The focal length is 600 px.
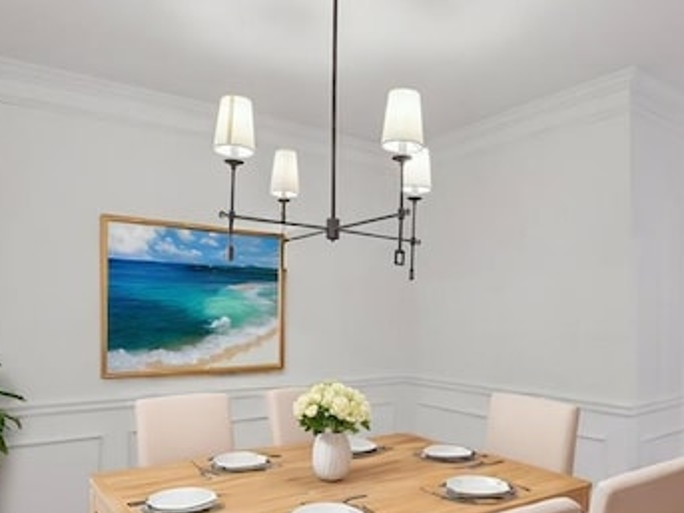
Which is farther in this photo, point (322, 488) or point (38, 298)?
point (38, 298)

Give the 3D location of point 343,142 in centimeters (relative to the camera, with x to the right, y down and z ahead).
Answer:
(3, -74, 411)

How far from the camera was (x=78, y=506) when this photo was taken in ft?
9.92

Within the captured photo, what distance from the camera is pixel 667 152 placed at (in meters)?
3.22

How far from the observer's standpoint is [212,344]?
3481mm

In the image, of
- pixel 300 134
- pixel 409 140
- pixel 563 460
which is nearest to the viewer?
pixel 409 140

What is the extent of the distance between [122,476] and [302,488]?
0.66 metres

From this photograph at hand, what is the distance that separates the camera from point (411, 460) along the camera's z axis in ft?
7.79

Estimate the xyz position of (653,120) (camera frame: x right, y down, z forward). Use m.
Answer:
(1.64, -0.71, 3.13)

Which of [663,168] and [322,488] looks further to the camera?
[663,168]

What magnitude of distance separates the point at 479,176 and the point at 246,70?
160 cm

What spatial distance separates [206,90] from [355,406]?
6.73 ft

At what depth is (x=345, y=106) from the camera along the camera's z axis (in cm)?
355

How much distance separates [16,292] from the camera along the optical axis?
118 inches

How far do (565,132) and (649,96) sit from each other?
0.45 meters

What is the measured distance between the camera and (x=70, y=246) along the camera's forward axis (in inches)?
124

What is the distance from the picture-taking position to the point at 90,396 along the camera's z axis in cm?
313

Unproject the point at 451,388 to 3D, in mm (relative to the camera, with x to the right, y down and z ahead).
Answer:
(742, 888, 3924)

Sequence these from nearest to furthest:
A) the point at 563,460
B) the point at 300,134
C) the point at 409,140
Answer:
the point at 409,140 < the point at 563,460 < the point at 300,134

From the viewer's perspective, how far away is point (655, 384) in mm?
3048

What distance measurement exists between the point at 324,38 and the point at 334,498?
1.91 metres

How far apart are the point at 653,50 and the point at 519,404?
1709 millimetres

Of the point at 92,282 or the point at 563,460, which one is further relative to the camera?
the point at 92,282
